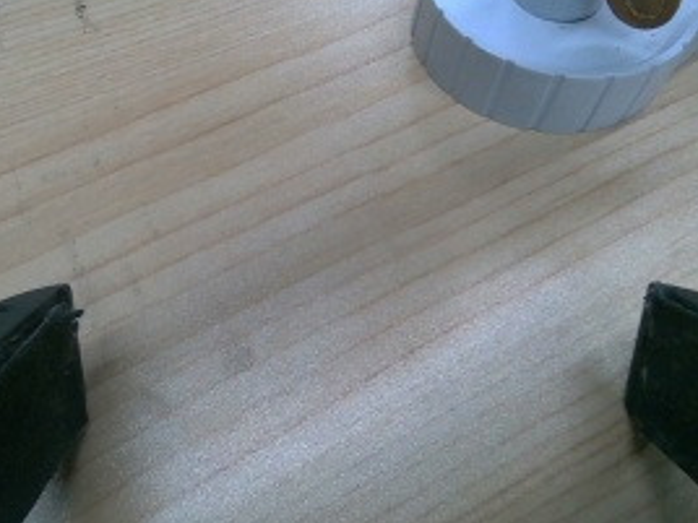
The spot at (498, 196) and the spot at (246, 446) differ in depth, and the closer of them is the spot at (246, 446).
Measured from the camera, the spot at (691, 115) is 0.133m away.
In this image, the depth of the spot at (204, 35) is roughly 0.135m.
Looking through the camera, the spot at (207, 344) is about 0.099m away.
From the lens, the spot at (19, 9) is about 0.136m away.
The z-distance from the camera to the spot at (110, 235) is 0.108m.
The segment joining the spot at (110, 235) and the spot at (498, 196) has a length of 0.078m.
